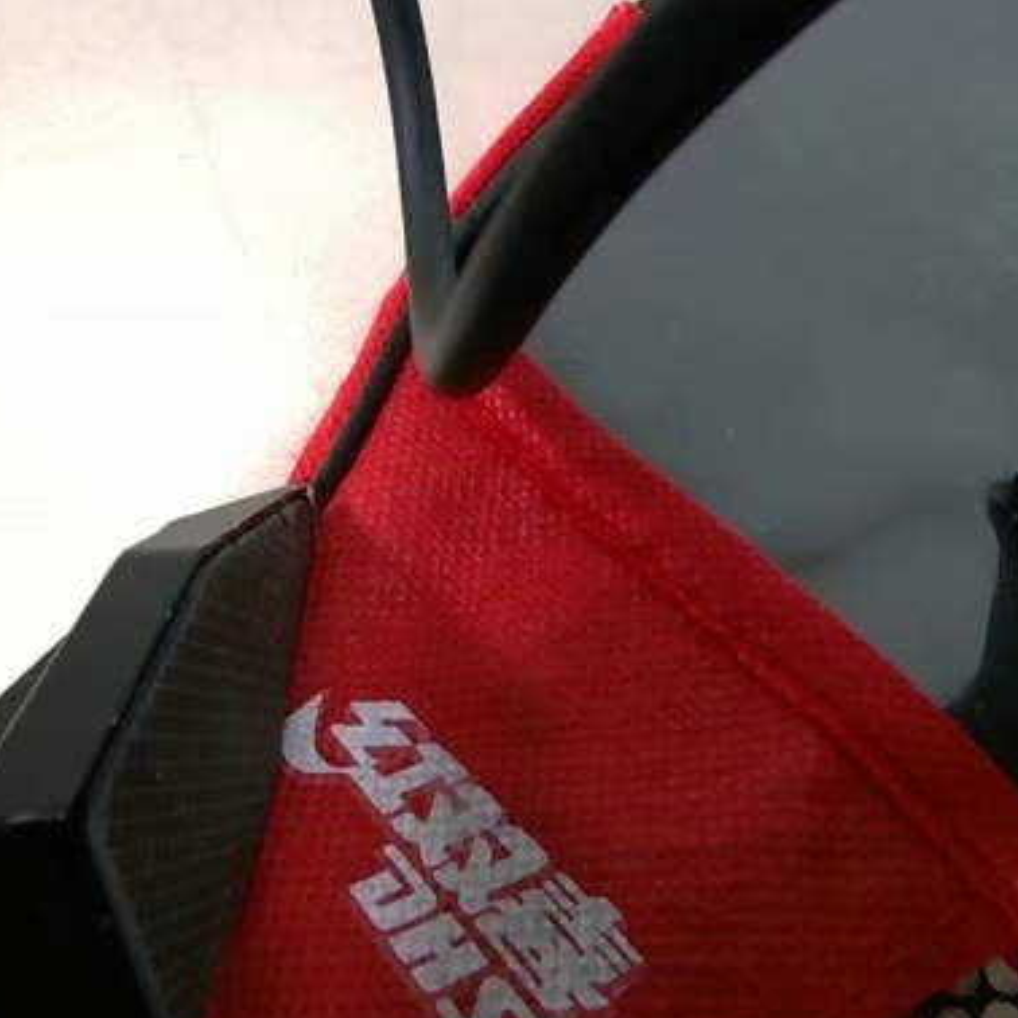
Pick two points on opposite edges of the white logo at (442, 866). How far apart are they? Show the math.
True size ~ 1.3 cm
Opposite edges: (376, 933), (500, 809)
Apparent size = sqrt((500 - 376)**2 + (933 - 809)**2) = 175 px
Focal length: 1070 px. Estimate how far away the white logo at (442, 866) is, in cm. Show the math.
Depth = focal length * true size / apparent size = 1070 * 1.3 / 175 = 7.9 cm
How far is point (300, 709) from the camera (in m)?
0.09
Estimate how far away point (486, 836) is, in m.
0.09
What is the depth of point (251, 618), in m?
0.08
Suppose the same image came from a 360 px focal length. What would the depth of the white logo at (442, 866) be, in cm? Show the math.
Depth = focal length * true size / apparent size = 360 * 1.3 / 175 = 2.7 cm
